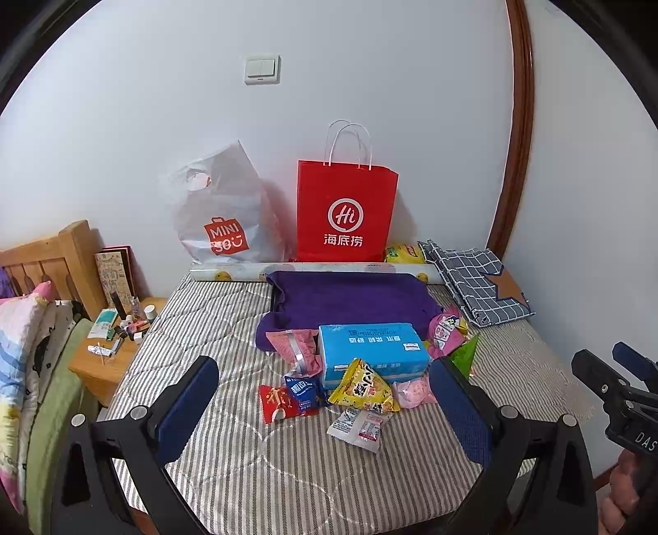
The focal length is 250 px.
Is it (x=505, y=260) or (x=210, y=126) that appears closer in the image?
(x=210, y=126)

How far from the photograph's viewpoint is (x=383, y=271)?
1.978ft

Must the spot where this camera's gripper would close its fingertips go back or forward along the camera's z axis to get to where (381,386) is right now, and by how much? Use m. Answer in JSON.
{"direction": "forward", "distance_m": 0.162}

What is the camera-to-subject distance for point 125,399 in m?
0.264

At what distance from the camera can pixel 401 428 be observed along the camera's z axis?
28.9 cm

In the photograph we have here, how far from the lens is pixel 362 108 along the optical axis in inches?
20.78

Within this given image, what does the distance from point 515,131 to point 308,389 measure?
934mm

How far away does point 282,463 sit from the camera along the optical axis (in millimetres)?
239

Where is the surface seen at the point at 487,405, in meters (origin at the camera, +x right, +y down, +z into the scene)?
(0.056, 0.041, 0.066)

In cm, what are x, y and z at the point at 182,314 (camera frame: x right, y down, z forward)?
(-28.9, 5.8, 45.8)

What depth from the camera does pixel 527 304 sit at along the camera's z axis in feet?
1.748

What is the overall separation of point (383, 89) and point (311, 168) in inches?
12.24

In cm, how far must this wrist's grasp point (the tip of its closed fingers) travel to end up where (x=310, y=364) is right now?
21.8

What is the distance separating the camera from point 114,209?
0.586 metres

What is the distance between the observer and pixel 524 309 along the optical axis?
0.519 meters

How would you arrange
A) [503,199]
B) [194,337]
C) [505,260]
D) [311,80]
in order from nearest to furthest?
[194,337]
[311,80]
[503,199]
[505,260]

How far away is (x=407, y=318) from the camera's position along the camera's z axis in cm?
49.6

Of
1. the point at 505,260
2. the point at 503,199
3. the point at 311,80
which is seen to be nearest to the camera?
the point at 311,80

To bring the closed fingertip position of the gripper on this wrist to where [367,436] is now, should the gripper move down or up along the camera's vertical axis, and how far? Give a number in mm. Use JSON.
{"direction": "down", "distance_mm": 146}

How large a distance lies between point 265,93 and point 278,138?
13.5 cm

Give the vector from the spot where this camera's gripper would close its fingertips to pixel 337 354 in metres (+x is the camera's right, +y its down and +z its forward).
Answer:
(0.018, 0.057, 0.200)

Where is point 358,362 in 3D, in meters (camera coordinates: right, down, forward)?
(0.043, 0.095, 0.305)

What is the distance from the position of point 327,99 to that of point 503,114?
57.8cm

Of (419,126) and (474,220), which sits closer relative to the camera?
(419,126)

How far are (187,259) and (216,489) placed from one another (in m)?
0.689

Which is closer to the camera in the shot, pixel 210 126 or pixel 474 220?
pixel 210 126

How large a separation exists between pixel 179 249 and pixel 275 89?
0.546m
